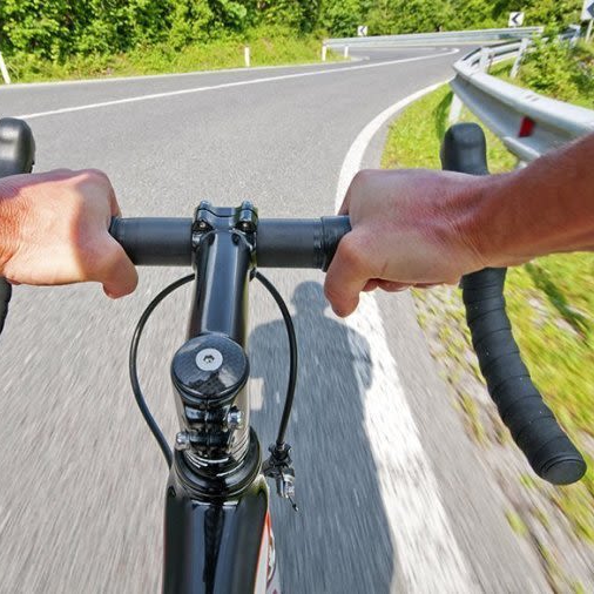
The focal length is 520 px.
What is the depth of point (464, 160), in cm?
32.8
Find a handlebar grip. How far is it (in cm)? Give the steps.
Position in the image: (505, 349)
Opposite edges: (449, 130), (547, 479)
Size in pixels = sqrt((547 - 449)**2 + (479 - 130)**2) = 362 px
Real size ~ 22.3 cm
Distance from the camera = focal length * real size / size in pixels = 520 * 22.3 / 362 = 32.0 cm
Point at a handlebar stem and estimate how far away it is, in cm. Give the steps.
Position in the image: (216, 352)
Opposite edges: (211, 493), (223, 209)
Size in pixels = sqrt((223 - 211)**2 + (493 - 209)**2) = 284 px
Real size ~ 15.8 cm
Distance from the camera = focal length * real size / size in pixels = 520 * 15.8 / 284 = 28.9 cm
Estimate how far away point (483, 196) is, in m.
0.311
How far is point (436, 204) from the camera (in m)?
0.318
